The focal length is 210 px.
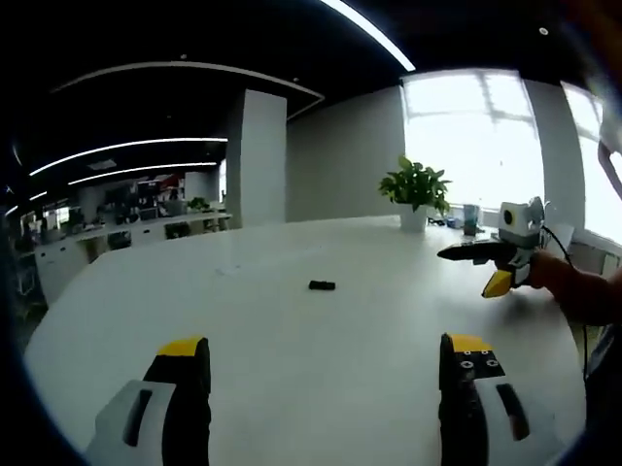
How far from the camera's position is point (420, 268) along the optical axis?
1.315 feet

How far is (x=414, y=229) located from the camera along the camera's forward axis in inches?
36.56

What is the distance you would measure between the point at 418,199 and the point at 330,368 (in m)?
0.850

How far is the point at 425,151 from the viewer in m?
2.072

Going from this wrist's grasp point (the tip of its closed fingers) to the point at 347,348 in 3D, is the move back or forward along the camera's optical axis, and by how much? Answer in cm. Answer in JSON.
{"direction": "forward", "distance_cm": 6.1}

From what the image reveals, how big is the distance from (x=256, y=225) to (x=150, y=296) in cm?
236.7

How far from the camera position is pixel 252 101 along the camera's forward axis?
205.3 cm

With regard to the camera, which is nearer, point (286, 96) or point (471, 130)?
point (471, 130)

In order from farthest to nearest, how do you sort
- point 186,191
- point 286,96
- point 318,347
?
point 186,191 → point 286,96 → point 318,347

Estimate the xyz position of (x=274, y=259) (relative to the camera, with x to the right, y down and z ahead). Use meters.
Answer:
(-0.107, 0.038, 0.473)

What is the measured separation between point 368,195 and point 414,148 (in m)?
0.881

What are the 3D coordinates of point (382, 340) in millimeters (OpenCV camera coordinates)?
(65, 102, 192)

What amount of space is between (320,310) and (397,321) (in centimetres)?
10.1

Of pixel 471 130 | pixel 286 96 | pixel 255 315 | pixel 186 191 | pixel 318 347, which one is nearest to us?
pixel 318 347

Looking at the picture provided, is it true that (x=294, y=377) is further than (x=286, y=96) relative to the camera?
No

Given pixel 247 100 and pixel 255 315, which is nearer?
pixel 255 315

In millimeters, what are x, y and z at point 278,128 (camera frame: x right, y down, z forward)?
(-554, -1528, 2396)

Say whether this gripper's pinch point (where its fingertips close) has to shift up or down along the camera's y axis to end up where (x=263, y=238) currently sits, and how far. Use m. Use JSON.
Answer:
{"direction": "up", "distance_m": 0.069}

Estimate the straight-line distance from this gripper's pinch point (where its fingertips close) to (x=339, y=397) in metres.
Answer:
0.069

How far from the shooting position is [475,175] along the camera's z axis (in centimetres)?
168.7

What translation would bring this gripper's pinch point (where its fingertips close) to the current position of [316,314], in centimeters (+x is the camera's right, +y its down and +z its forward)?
(-0.2, 3.9, 12.5)

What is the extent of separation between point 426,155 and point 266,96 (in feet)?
7.121

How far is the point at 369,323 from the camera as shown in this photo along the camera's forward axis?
0.225 meters

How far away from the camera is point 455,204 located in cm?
193.6

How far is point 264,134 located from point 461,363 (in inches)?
109.05

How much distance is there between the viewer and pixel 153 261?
423 mm

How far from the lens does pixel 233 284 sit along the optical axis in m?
0.326
